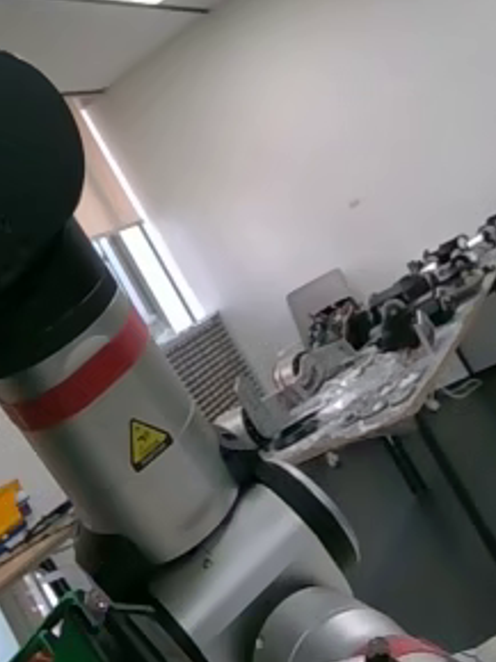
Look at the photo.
Input: Checking: how far is point x=437, y=377 from my camera right now?
Output: 2.44 metres
Input: From the camera, how far is point x=30, y=569?
Output: 3.03 metres
Input: How do point x=10, y=555 and point x=339, y=206 compare, which is closer to the camera?
Output: point x=10, y=555
Input: Is point x=252, y=510 less than 0.22 metres out from the lens? Return a boolean.
Output: false
